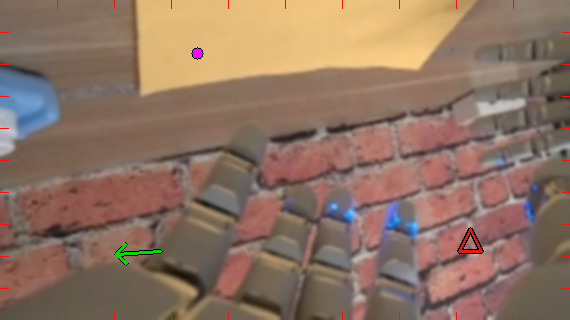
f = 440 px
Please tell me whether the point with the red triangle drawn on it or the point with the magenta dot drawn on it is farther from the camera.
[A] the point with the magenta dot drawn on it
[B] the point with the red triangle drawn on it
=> [B]
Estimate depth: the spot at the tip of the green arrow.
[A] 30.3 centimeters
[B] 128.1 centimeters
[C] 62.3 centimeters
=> [C]
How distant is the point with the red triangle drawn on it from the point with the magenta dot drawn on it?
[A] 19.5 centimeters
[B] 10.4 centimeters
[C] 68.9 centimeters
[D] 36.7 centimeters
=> [C]
